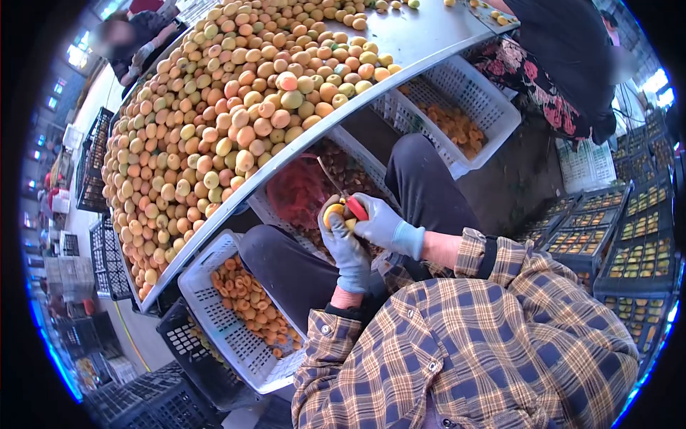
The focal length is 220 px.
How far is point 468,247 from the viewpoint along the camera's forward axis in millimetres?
293

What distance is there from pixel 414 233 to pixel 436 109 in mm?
757

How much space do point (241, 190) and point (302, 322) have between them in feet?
0.982

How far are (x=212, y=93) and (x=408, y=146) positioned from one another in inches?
20.76

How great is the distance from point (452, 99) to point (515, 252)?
828mm

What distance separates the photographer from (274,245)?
0.383 metres

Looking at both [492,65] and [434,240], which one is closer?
[434,240]

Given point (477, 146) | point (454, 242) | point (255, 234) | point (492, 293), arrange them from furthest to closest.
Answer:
1. point (477, 146)
2. point (255, 234)
3. point (454, 242)
4. point (492, 293)

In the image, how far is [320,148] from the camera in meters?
0.762

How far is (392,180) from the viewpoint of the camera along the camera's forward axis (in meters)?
0.470

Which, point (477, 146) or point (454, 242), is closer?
point (454, 242)

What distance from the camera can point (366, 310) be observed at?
37.4 centimetres

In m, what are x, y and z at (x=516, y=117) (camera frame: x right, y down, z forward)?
(0.585, -0.329, 0.592)

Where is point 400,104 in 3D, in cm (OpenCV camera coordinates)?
(15.3, -35.3, 68.7)

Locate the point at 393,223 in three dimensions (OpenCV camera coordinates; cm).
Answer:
(5.6, 2.4, 32.6)

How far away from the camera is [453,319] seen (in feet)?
0.681

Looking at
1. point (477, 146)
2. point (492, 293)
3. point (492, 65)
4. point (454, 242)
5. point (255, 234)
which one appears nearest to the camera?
point (492, 293)

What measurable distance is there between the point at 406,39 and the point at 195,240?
2.595 feet

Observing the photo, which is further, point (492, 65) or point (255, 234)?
point (492, 65)

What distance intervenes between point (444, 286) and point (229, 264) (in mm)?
815

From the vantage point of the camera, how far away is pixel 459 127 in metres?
0.795

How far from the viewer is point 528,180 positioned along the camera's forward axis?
2.694 feet

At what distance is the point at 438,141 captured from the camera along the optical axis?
2.189 ft
